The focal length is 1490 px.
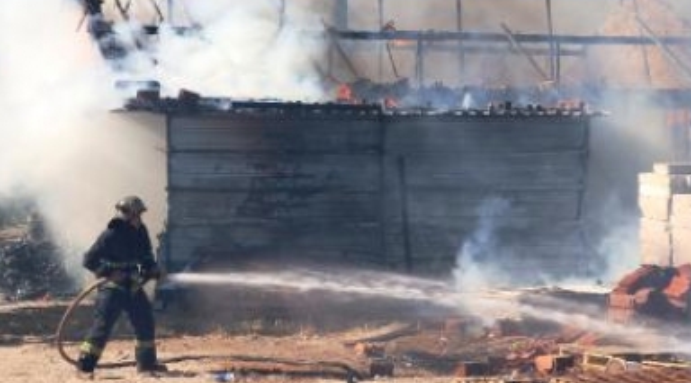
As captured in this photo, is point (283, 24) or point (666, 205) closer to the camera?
point (666, 205)

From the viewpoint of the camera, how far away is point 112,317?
1364cm

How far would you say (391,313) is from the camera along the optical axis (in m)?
17.4

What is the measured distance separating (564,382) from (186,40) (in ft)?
37.0

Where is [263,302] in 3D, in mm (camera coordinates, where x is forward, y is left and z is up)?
(17389, 954, -1299)

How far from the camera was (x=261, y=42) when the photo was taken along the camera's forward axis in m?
22.5

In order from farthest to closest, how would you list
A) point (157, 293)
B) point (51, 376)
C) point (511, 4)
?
point (511, 4)
point (157, 293)
point (51, 376)

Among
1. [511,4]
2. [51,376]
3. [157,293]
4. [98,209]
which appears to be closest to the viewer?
[51,376]

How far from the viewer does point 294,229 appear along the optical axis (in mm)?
19257

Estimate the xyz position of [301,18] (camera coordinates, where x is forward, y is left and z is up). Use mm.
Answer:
(26268, 780, 3056)

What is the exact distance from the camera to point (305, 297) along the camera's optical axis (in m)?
17.4

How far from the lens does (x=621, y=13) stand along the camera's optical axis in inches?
1225

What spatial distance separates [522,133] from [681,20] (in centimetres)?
918

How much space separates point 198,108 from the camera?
1868cm

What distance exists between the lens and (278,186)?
19226 millimetres

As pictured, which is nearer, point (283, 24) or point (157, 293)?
point (157, 293)

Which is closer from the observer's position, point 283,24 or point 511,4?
point 283,24

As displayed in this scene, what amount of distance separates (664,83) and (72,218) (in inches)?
534

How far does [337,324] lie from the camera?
1721cm

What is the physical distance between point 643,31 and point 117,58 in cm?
1204

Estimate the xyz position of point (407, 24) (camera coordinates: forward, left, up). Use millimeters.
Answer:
(36209, -1515, 4081)

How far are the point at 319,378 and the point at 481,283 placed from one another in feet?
23.0

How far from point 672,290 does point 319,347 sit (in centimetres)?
394
